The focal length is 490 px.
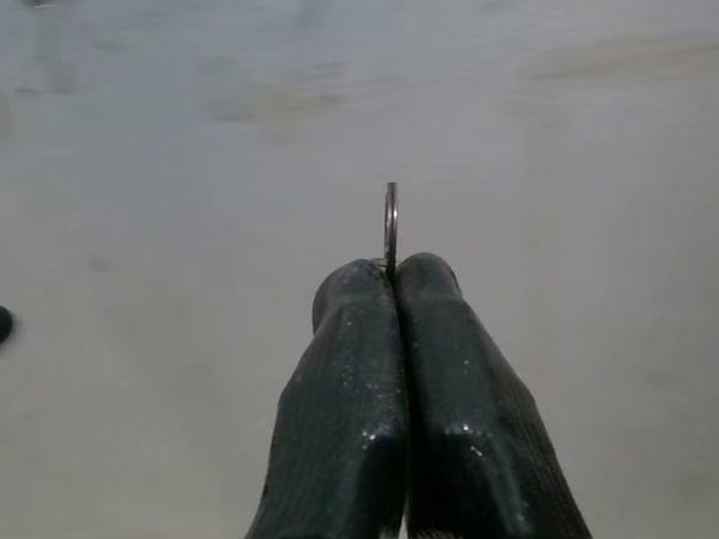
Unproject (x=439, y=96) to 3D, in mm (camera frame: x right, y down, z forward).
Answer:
(67, -146, 409)

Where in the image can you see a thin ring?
[389, 220]

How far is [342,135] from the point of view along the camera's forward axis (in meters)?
0.43

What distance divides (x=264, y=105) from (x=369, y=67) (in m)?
0.10

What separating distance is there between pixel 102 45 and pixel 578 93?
410 millimetres

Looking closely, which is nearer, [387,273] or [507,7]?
[387,273]

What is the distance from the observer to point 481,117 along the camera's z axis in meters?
0.41

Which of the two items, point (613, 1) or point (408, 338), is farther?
point (613, 1)

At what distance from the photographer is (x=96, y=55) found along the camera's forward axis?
1.405 ft

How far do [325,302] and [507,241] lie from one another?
40.7 cm

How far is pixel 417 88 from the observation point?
408mm

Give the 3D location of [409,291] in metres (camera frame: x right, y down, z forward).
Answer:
(0.008, 0.004, 0.083)

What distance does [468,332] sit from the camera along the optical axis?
0.07 metres

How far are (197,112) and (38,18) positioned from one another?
156 mm

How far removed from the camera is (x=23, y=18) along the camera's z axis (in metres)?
0.42

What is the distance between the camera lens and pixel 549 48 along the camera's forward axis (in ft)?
1.25

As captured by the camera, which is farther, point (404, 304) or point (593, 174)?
point (593, 174)

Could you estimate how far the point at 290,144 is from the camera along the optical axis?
1.453 feet
